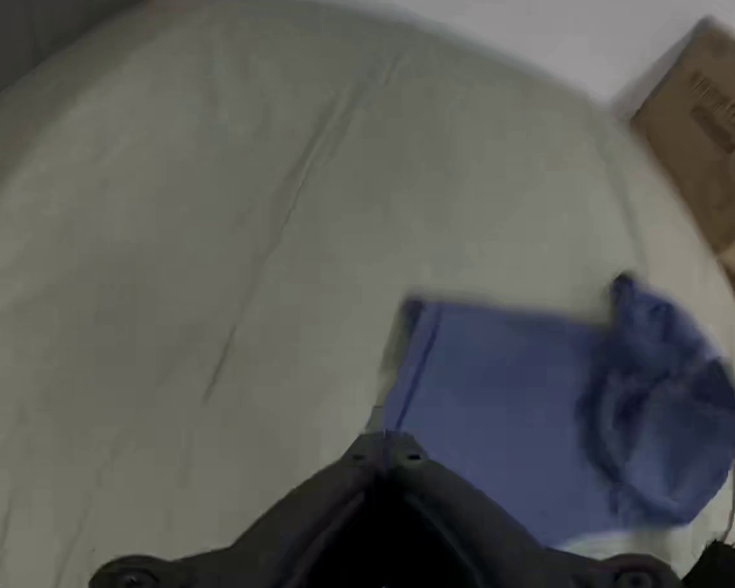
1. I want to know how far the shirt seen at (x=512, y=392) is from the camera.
0.276 m
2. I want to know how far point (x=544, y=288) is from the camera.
0.352 m
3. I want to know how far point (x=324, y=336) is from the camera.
0.266 m
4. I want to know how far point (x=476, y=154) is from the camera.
0.445 m
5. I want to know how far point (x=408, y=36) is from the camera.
0.643 m
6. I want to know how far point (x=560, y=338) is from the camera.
0.311 m
